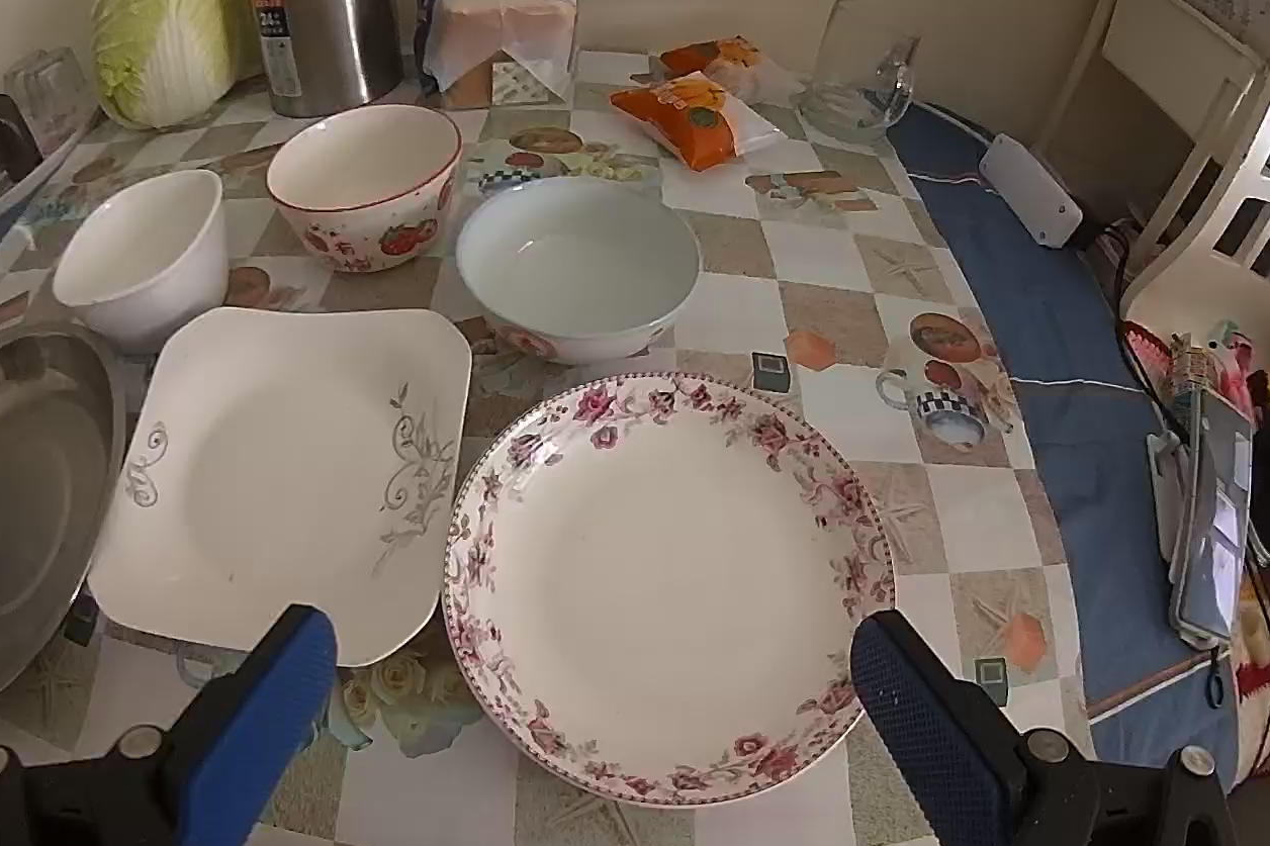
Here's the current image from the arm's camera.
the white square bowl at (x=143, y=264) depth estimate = 33 cm
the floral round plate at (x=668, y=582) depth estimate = 25 cm
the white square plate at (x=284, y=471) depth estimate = 26 cm
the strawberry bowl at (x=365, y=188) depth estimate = 37 cm
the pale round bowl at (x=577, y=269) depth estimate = 32 cm
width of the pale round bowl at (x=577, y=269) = 11 cm
